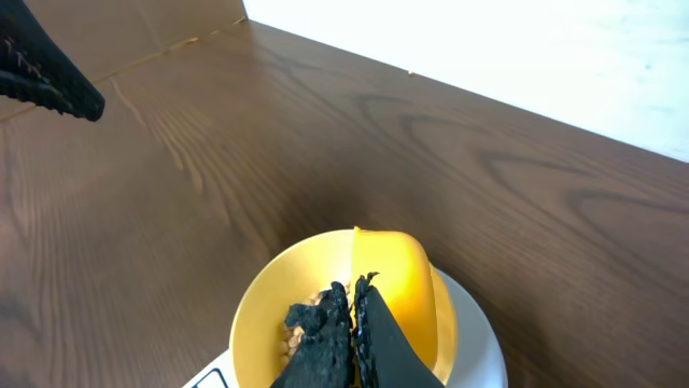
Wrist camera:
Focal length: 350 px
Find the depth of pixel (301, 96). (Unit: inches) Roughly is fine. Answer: ~21 in
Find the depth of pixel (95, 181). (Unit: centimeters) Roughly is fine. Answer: ~46 cm
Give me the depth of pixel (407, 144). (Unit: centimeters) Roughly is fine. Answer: ~41 cm
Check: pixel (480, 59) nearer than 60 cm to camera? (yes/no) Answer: yes
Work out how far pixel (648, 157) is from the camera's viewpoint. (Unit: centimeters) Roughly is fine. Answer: ~34 cm
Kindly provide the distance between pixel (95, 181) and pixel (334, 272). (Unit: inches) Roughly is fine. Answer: ~16 in
